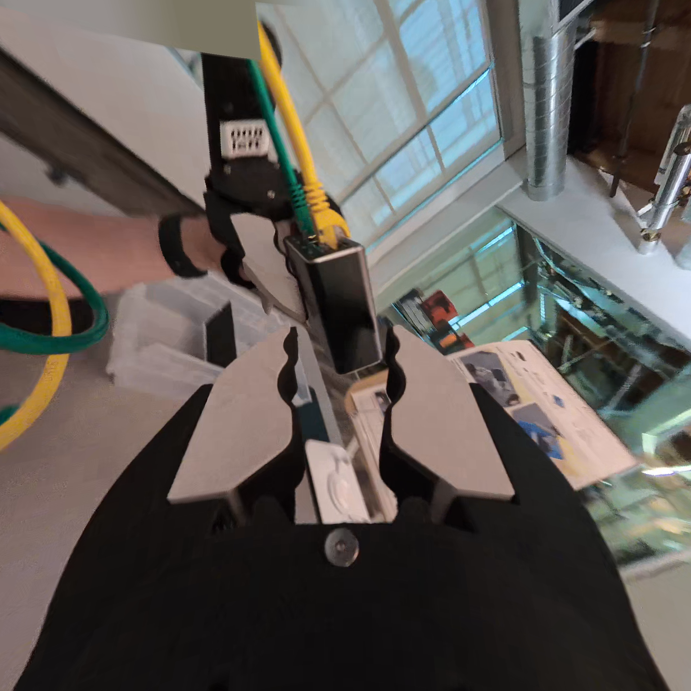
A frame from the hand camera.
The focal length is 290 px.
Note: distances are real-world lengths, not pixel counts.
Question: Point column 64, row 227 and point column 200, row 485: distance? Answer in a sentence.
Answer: The distance of point column 64, row 227 from point column 200, row 485 is about 350 millimeters.

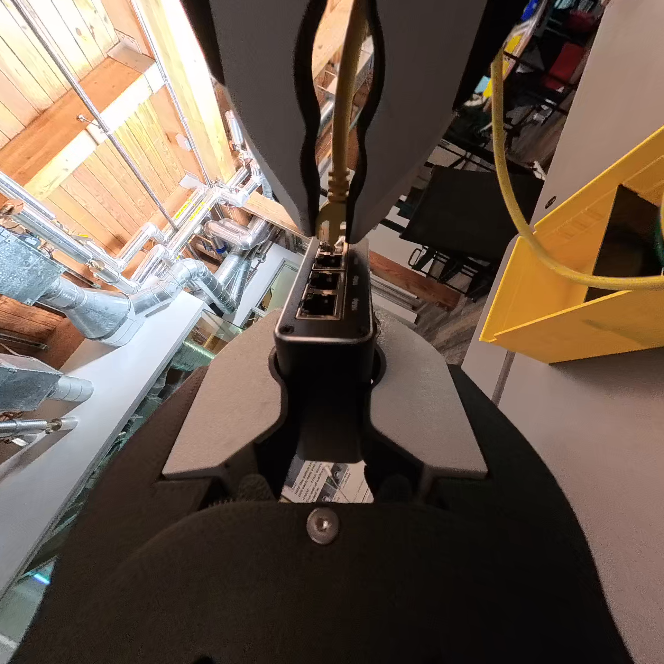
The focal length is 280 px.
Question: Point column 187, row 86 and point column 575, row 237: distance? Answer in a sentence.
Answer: The distance of point column 187, row 86 from point column 575, row 237 is about 2857 millimeters.

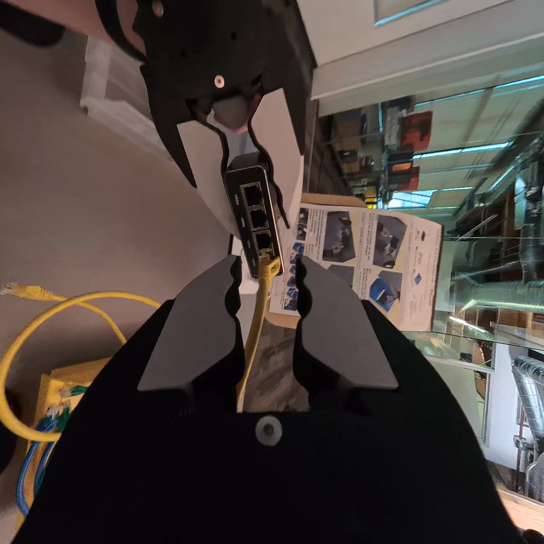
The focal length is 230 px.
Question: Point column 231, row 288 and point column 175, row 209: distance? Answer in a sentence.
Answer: The distance of point column 231, row 288 from point column 175, row 209 is about 430 millimeters.

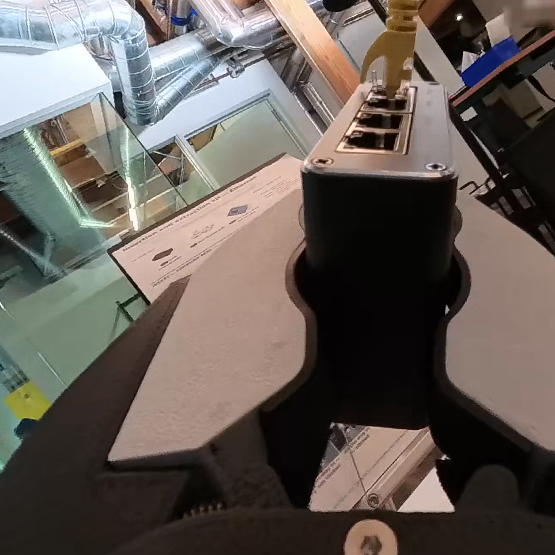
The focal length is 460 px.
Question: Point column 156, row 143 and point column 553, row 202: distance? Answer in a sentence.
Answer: The distance of point column 156, row 143 from point column 553, row 202 is about 3679 millimeters.

